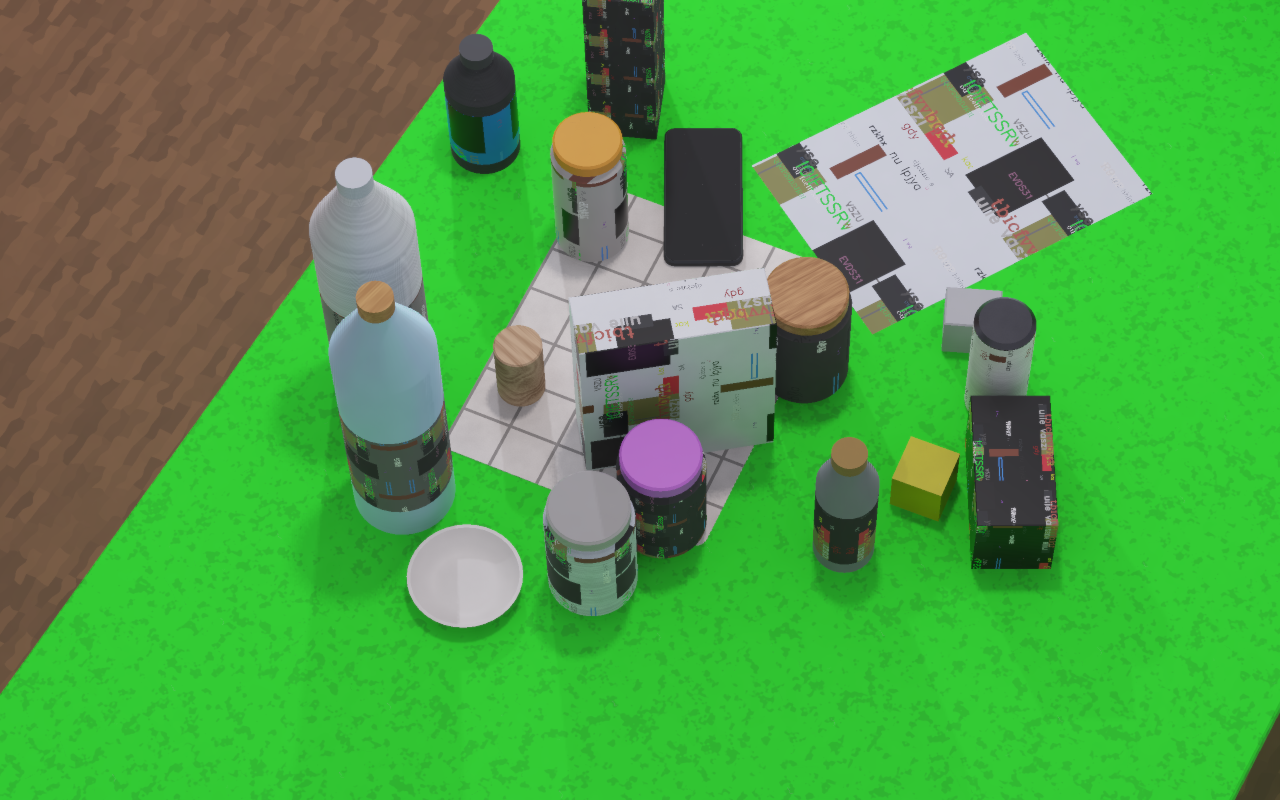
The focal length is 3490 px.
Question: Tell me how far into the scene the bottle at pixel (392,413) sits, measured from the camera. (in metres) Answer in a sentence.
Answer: In camera coordinates, the bottle at pixel (392,413) has a depth of 2.82 m.

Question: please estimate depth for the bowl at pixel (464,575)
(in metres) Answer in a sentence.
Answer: The depth of the bowl at pixel (464,575) is 2.97 m.

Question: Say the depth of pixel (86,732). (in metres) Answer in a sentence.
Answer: Pixel (86,732) lies at roughly 2.90 m from the camera.

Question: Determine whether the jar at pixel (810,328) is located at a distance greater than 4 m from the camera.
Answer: no

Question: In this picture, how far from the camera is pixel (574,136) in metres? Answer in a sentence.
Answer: The camera is separated from pixel (574,136) by 3.02 m.

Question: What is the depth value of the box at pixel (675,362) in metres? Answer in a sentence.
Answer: The camera sees the box at pixel (675,362) at a depth of 2.89 m.

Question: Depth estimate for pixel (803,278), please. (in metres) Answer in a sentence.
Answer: The camera sees pixel (803,278) at a depth of 2.97 m.

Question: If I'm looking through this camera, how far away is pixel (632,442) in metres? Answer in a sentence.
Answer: In camera coordinates, pixel (632,442) has a depth of 2.90 m.

